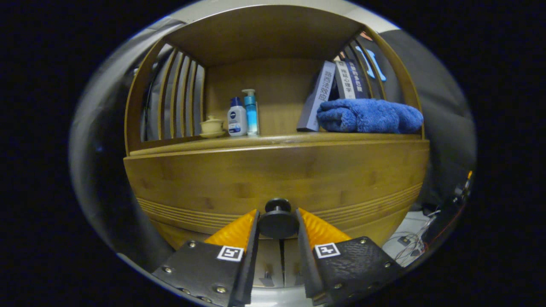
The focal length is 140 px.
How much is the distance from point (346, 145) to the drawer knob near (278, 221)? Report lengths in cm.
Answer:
Approximately 10.4 centimeters.
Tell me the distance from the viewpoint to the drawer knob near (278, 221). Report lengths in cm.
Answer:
About 11.0 centimeters.
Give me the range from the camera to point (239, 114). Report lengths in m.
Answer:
0.380 meters.
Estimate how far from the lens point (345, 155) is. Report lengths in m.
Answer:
The depth is 0.128 meters.
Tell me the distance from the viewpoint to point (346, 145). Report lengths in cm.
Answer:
12.5 centimeters, roughly.
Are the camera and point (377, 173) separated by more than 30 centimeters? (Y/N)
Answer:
N.
